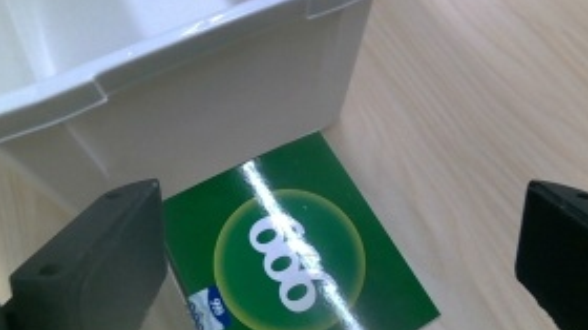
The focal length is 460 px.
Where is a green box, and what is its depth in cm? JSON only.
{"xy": [307, 295], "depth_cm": 15.7}
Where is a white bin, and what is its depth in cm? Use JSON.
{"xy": [127, 51], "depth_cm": 13.4}
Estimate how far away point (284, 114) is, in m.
0.221
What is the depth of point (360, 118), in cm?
27.7
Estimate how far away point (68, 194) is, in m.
0.186
